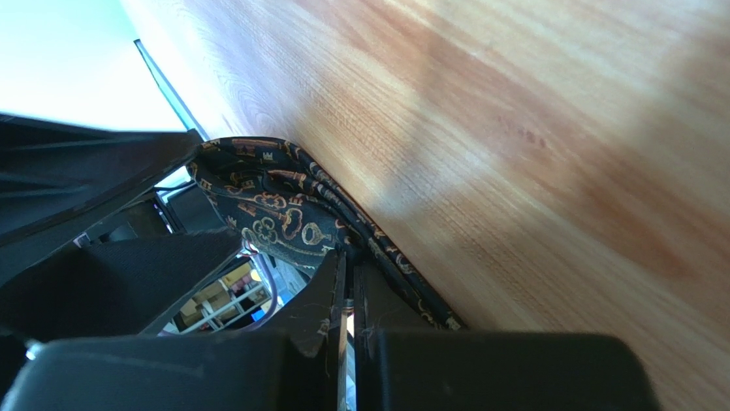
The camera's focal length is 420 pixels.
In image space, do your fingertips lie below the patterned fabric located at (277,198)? yes
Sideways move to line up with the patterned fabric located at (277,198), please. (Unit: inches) left 1.1
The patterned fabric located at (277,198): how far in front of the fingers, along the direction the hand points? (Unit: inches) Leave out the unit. 0.7
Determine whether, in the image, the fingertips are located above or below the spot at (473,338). above
